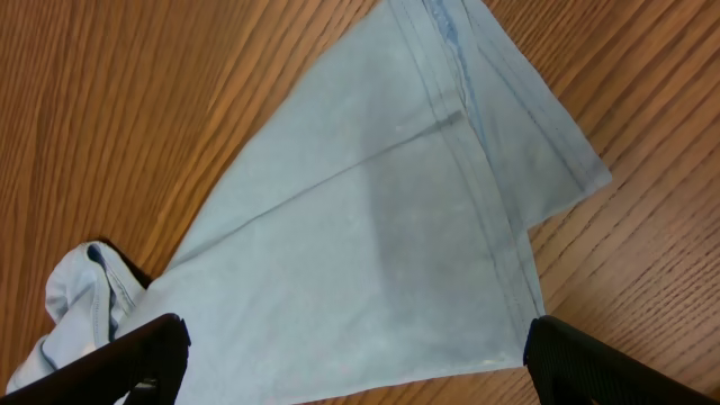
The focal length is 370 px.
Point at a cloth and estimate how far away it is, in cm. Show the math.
Position in the image: (349, 285)
Endpoints: (253, 138), (521, 363)
Span in the image = √((521 - 253)² + (363 - 138)²) = 350 px
Actual span ≈ 22.5 cm
Distance from the camera = focal length × actual span / span in the image = 370 × 22.5 / 350 = 23.8 cm
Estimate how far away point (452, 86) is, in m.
0.199
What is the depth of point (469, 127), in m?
0.203
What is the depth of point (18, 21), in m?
0.254
